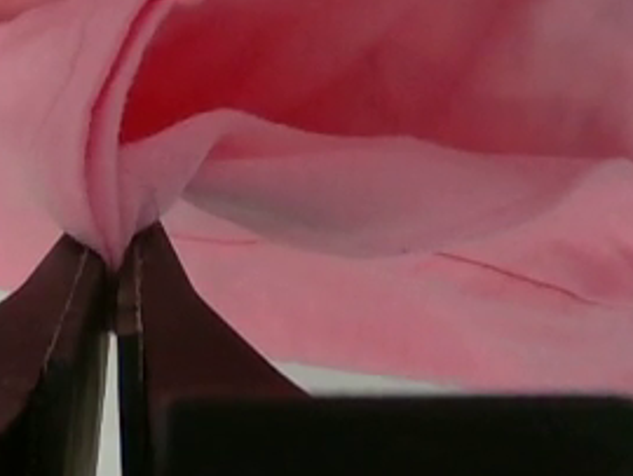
**Taking 30 centimeters as the threshold, is the surface at 453,109 beyond it from the camera?**
no

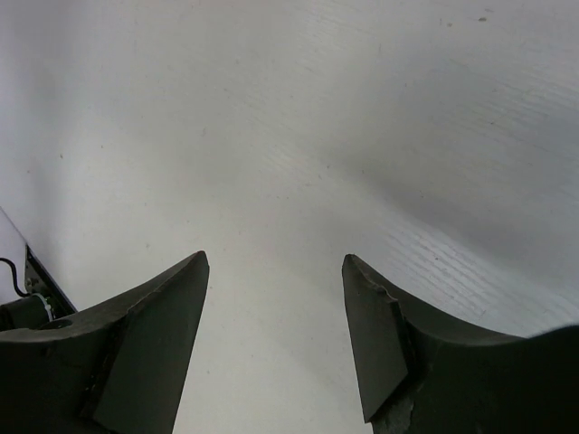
**Taking 20 centimeters as the threshold, is the surface at 80,322 beyond it from the camera?**
no

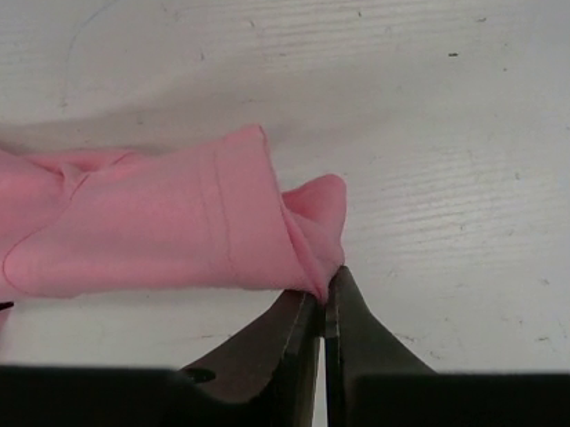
**Taking 20 centimeters as the threshold, is the surface at 39,170 beyond it from the camera?**
yes

